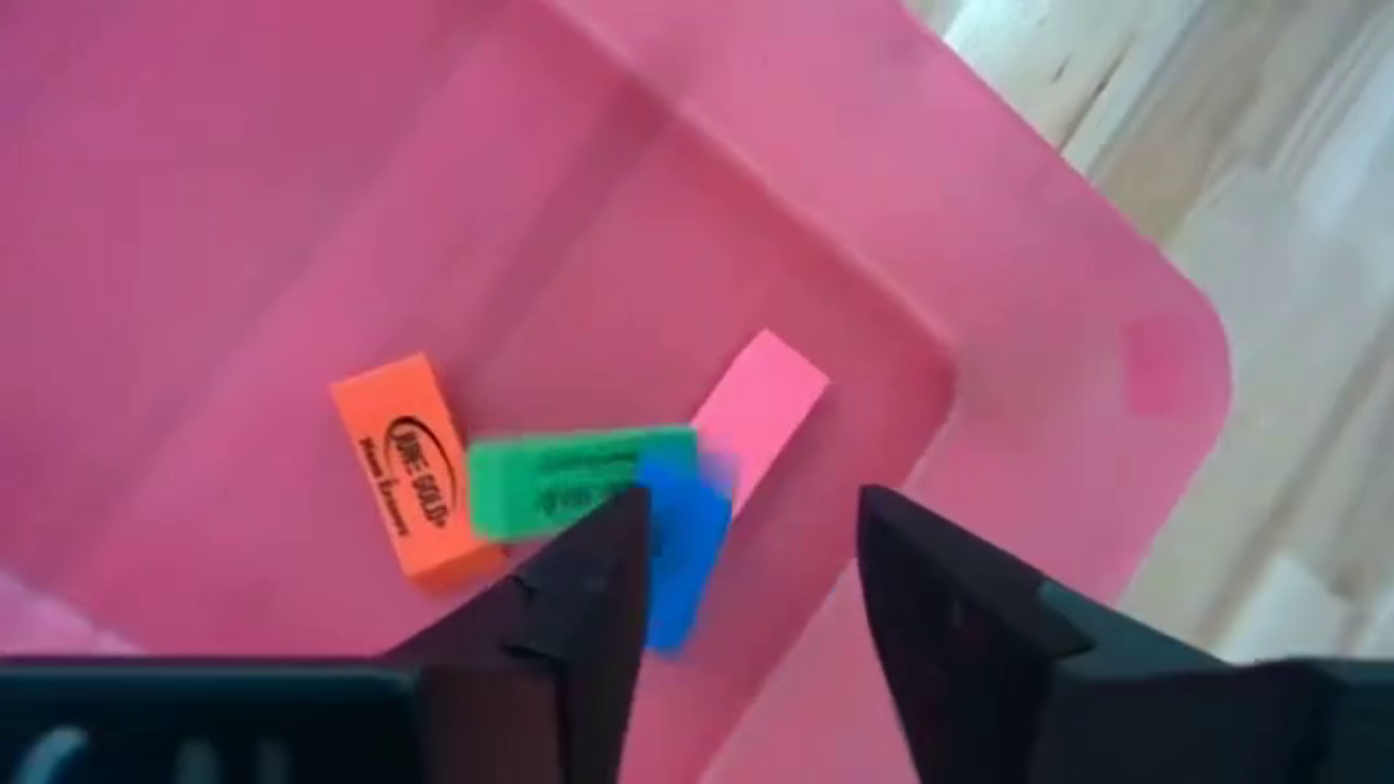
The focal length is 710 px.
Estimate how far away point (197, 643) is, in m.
0.151
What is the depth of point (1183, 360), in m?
0.132
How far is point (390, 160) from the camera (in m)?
0.158
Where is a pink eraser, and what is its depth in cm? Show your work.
Position in the image: (767, 393)
Edge pixels: (712, 394), (783, 445)
Size in pixels = √((783 − 712)² + (445 − 394)²) = 87 px
Real size ≈ 2.1 cm
Depth = focal length × real size ÷ size in pixels = 710 × 2.1 ÷ 87 = 17.1 cm
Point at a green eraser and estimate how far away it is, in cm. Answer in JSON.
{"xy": [545, 478], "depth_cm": 15.1}
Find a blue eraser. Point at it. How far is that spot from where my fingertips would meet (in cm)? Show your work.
Where the fingertips would meet: at (767, 522), depth ≈ 11.0 cm
Blue eraser: at (689, 491), depth ≈ 15.8 cm
Forward = object depth − fingertip depth = 15.8 − 11.0 = 4.8 cm
Right of the fingertips ≈ -1.3 cm
Down from the fingertips ≈ 0.1 cm
Total distance = √(forward² + right² + down²) = √(4.8² + (-1.3)² + 0.1²) = 5.0 cm
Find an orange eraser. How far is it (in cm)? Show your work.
Position in the image: (388, 401)
Edge pixels: (377, 369), (460, 577)
Size in pixels = √((460 − 377)² + (577 − 369)²) = 224 px
Real size ≈ 4.9 cm
Depth = focal length × real size ÷ size in pixels = 710 × 4.9 ÷ 224 = 15.5 cm
